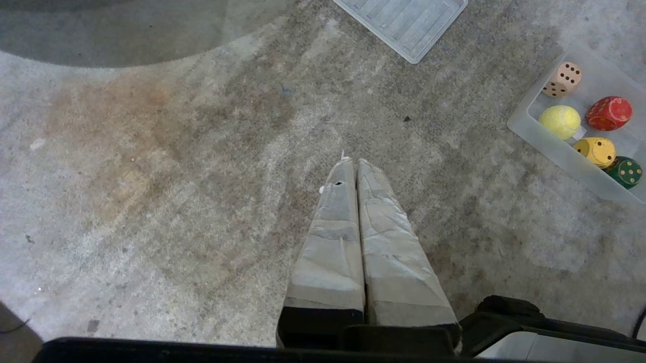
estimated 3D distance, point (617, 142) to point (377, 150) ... 19 inches
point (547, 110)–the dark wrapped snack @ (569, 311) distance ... dark wrapped snack not visible
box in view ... YES
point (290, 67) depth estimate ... 25 inches
